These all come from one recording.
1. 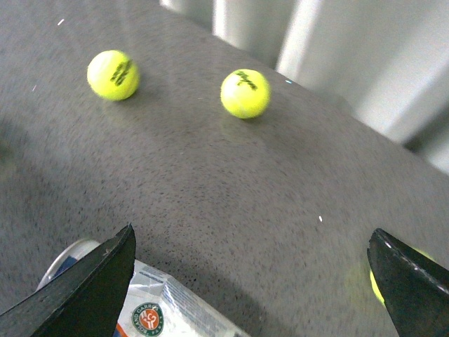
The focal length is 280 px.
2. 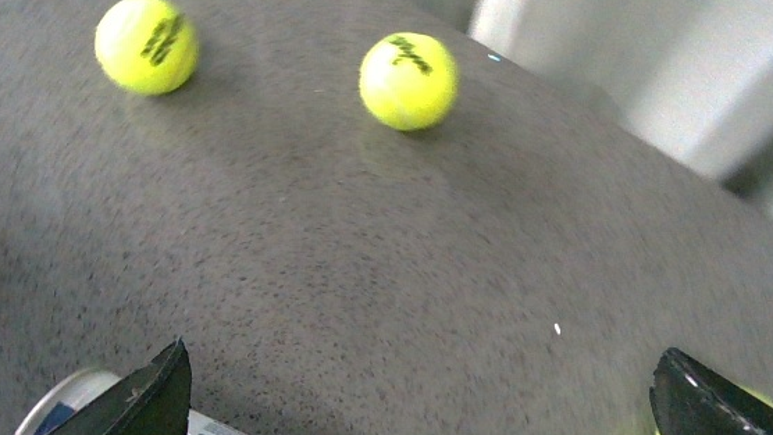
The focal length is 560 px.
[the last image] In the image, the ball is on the left.
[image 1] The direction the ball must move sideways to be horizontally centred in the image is right.
